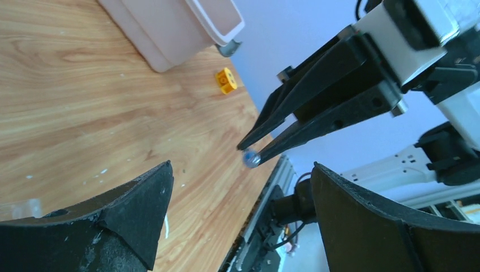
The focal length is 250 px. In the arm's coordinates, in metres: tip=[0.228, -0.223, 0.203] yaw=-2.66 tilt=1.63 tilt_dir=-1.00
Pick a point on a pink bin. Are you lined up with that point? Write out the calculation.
Pink bin: pixel (172, 28)
Spot straight below the gripper: (77, 241)
Error right in the picture ≈ -0.044 m, after correcting for the viewing angle (in raw pixels, the point is right of the landing spot)
Error up in the picture ≈ 0.287 m
Picture right, in the arm's axes = (cos(yaw), sin(yaw)) = (cos(-2.66), sin(-2.66)) = (-0.886, -0.463)
Picture up, in the arm's axes = (-sin(yaw), cos(yaw)) = (0.463, -0.886)
Move = error right × picture right + error up × picture up = -0.044 × (-0.886, -0.463) + 0.287 × (0.463, -0.886) = (0.172, -0.234) m
New position = tip + move = (0.228, -0.223) + (0.172, -0.234) = (0.400, -0.457) m
Distance to move = √(0.172² + (-0.234)²) = 0.290 m
Lined up (within 0.02 m)? 0.290 ≥ 0.02, so no
